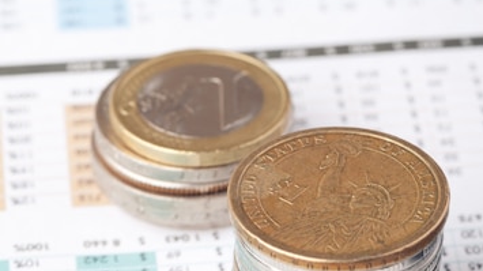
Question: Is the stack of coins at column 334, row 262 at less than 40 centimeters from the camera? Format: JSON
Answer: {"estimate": true}

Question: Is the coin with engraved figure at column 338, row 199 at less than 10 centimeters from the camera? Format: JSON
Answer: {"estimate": false}

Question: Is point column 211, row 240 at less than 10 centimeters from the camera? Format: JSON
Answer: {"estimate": false}

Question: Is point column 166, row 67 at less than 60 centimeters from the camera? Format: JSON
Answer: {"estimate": true}

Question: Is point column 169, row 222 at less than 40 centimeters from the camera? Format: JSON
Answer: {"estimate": true}

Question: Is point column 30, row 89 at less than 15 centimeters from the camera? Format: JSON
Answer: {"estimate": false}

